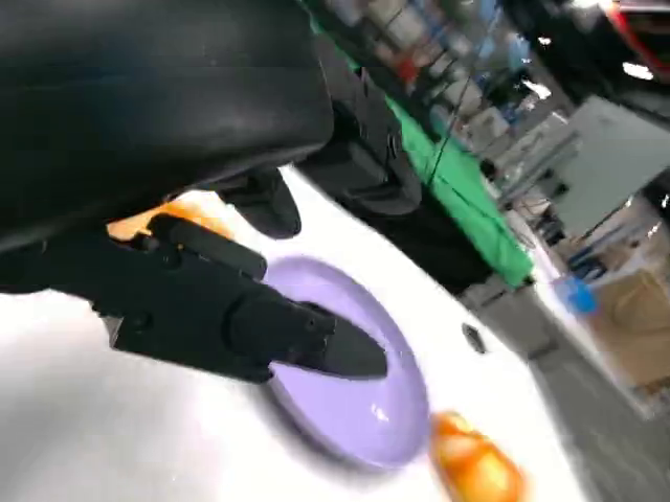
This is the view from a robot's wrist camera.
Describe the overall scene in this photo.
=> A black robotic gripper reaches over a white tabletop that holds a purple plate and some blurry orange items. Behind the table there is a green cloth or sheet, and the background is a cluttered room with equipment. The view is tilted and partly blurred.
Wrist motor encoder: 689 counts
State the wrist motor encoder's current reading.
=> The wrist motor encoder reads 689 counts.
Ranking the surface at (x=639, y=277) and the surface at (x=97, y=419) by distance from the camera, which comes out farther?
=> The surface at (x=639, y=277)
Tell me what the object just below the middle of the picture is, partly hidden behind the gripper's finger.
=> It is a round purple plate or shallow dish.
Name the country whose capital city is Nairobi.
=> Kenya
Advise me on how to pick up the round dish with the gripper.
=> Pinch it gently by its rim and keep it level as you lift.
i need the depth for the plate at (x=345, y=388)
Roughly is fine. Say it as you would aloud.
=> Thirty-four centimetres
